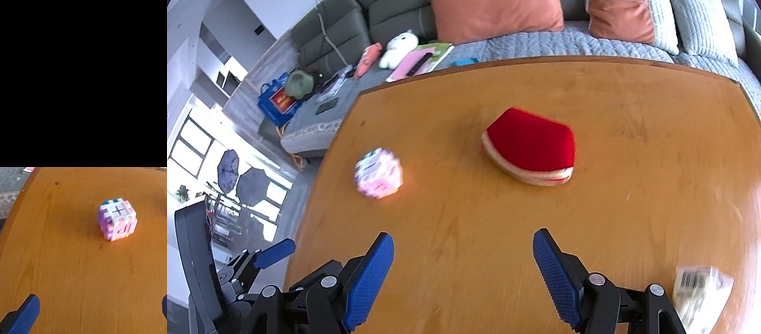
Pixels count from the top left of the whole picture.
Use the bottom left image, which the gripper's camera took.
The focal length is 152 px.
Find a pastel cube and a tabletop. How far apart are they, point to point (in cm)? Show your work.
Pastel cube: pixel (117, 218), depth: about 17.5 cm
Tabletop: pixel (101, 297), depth: about 17.3 cm
Difference in the image plane: about 9.5 cm
Depth difference = 17.5 - 17.3 = 0.2 cm
Total distance = sqrt(difference in the image plane^2 + depth difference^2) = sqrt(9.5^2 + 0.2^2) = 9.5 cm
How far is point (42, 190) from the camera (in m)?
0.25
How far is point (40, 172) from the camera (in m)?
0.27
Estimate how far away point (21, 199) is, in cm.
23.7
